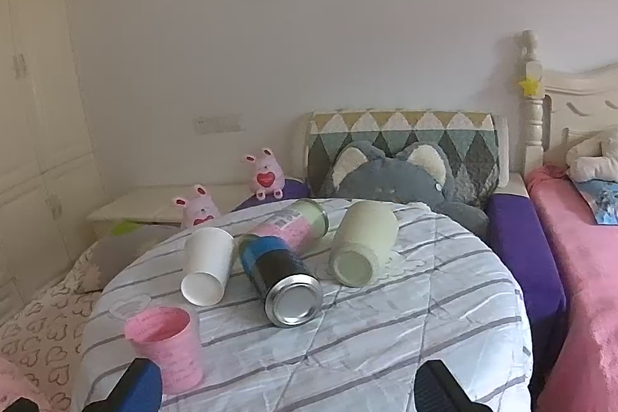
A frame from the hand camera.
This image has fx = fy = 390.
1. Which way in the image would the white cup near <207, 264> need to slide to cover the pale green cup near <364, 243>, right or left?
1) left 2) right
2
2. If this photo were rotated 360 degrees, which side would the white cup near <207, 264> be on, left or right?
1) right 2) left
2
